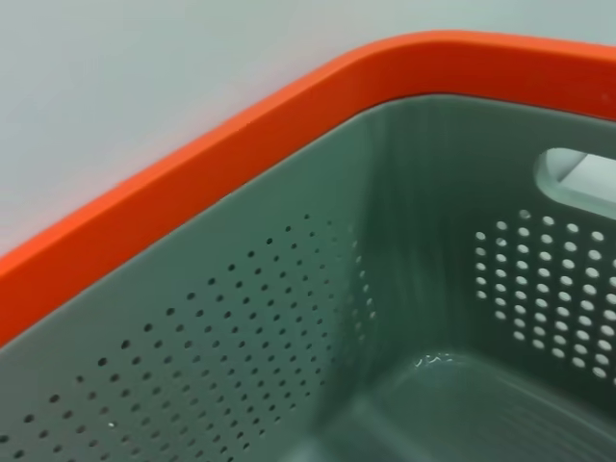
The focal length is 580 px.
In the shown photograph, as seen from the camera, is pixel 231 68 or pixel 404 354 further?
pixel 404 354

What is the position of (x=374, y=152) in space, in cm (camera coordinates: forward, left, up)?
(25.6, -3.2, 3.6)

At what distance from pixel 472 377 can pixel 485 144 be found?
0.477 feet

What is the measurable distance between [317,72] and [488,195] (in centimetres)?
9.2

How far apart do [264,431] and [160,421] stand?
67 millimetres

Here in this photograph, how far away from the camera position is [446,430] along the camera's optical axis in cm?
30.9

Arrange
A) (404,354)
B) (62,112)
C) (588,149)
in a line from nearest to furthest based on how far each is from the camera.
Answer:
(62,112), (588,149), (404,354)

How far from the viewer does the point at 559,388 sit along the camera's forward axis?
30.2cm

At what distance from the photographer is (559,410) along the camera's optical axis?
301 millimetres

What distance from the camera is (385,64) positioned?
236 millimetres

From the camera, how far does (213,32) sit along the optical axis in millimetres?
206

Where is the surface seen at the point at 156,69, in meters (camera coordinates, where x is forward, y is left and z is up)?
(0.198, 0.049, 0.055)

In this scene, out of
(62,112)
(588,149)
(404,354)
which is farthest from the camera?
(404,354)

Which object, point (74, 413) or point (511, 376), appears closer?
point (74, 413)

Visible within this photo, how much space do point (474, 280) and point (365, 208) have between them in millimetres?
72

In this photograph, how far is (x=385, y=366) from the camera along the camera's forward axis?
33.2 cm

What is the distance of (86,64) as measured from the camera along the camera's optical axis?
183 millimetres

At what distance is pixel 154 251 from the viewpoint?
21.0 cm

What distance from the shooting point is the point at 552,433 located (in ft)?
0.971

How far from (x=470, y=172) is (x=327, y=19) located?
0.088 metres

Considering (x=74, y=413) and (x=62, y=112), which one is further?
(x=74, y=413)

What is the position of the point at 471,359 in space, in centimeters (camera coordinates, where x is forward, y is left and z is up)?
(33.1, -9.5, -7.0)

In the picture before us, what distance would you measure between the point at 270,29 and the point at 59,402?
0.509 ft
